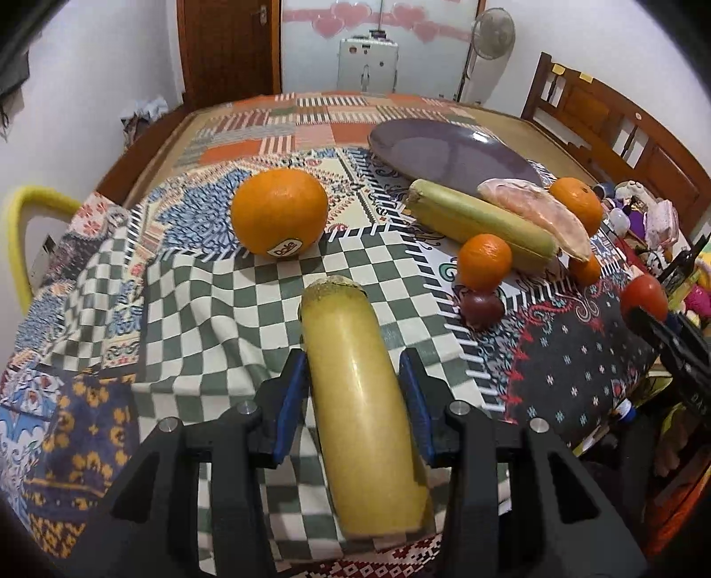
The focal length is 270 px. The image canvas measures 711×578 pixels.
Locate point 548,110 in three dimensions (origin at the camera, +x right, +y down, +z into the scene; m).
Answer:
(1.120, -1.030, 1.041)

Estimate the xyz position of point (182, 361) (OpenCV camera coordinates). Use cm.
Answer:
(-9.7, 4.2, 12.6)

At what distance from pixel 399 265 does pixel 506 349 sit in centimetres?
8.6

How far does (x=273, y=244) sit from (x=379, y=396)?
99 mm

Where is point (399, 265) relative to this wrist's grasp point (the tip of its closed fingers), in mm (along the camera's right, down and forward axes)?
(28, -49, 46)

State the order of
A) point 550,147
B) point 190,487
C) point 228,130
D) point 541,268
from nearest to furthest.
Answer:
point 190,487 < point 541,268 < point 228,130 < point 550,147

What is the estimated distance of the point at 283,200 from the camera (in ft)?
0.469

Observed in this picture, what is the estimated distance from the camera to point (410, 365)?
103mm

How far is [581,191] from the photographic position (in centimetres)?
18.3

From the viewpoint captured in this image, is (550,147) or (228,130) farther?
(550,147)

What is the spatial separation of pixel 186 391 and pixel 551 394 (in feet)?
0.656

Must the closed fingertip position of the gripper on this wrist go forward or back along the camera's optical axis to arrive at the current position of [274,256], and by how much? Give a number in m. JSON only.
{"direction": "forward", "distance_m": 0.026}

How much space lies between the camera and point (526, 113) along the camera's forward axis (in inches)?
47.63

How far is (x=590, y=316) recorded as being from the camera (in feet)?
0.514

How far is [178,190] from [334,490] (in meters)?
0.284

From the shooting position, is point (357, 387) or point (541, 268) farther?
point (541, 268)

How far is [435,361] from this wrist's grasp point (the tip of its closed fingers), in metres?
0.042

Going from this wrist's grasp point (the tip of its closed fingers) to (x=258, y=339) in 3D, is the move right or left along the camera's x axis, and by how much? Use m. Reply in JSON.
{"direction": "left", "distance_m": 0.052}

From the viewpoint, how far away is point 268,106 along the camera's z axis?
2.881ft

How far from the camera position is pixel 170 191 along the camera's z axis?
0.219 m

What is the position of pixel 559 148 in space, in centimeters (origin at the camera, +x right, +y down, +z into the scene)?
(110.3, -75.5, 103.6)

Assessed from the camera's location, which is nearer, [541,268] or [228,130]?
[541,268]

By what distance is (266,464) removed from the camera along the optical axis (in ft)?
0.203

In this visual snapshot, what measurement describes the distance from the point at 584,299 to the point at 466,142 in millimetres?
234

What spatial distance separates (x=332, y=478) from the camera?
8.2cm

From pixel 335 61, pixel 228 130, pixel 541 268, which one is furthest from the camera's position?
pixel 335 61
